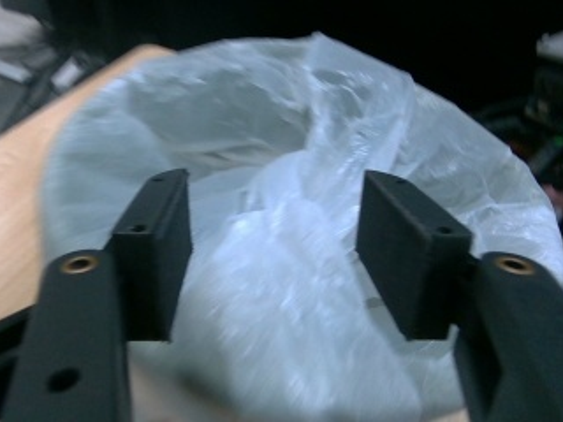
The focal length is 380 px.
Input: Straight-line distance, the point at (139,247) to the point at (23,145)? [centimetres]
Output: 45.9
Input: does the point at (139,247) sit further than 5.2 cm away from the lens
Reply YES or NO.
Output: YES
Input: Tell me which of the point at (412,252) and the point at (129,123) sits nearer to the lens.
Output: point at (412,252)
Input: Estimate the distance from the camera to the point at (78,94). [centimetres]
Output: 51.3
